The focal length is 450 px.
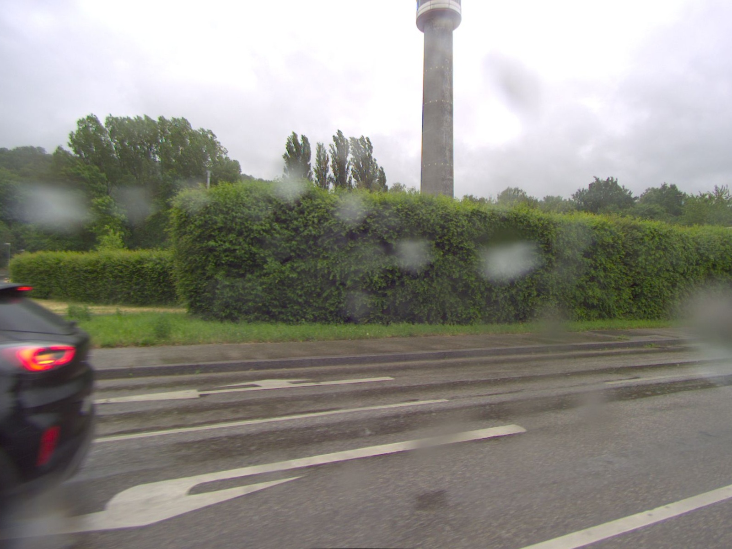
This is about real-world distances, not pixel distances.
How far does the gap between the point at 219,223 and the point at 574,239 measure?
12.1 metres

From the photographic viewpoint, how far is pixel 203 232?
13.0 meters

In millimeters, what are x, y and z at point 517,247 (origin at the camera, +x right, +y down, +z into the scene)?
(4939, -858, 14734)

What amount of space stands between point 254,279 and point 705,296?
19362mm

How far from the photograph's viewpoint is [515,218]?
14.7 m

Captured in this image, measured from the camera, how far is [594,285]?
55.0 feet

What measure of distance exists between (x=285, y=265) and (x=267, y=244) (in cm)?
83

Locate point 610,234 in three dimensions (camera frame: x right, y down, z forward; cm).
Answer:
(909, -144, 1685)

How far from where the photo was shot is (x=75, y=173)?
7740 centimetres

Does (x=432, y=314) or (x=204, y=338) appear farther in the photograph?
(x=432, y=314)

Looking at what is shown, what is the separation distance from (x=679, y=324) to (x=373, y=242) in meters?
12.1

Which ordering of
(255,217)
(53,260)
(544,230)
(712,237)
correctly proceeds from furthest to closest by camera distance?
(53,260)
(712,237)
(544,230)
(255,217)

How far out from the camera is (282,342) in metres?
10.3

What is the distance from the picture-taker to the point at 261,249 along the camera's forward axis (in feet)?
41.3

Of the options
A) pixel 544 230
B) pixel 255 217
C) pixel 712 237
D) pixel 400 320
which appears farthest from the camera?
pixel 712 237

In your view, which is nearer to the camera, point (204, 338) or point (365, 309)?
point (204, 338)

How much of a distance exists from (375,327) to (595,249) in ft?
31.9

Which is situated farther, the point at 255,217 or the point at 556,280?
the point at 556,280

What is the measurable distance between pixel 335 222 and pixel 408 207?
2301mm

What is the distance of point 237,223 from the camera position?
12664 millimetres

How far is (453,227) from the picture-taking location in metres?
13.9

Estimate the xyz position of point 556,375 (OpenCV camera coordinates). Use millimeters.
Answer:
(6658, 3402, 15772)

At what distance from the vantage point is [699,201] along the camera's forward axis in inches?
2713
